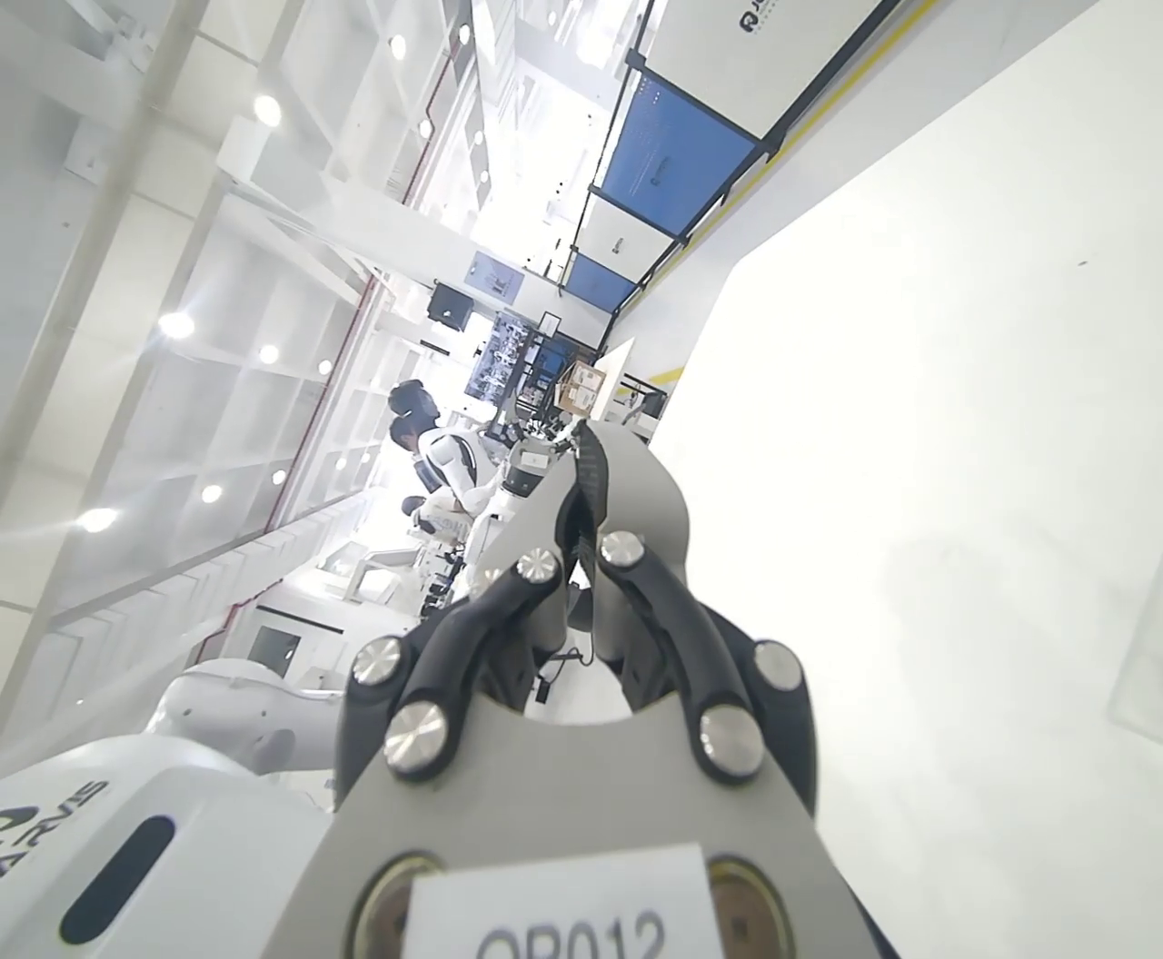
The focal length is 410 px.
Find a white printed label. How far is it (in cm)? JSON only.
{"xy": [643, 904], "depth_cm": 4.3}
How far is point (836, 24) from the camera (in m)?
1.755
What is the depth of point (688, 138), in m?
2.516
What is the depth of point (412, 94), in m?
3.961
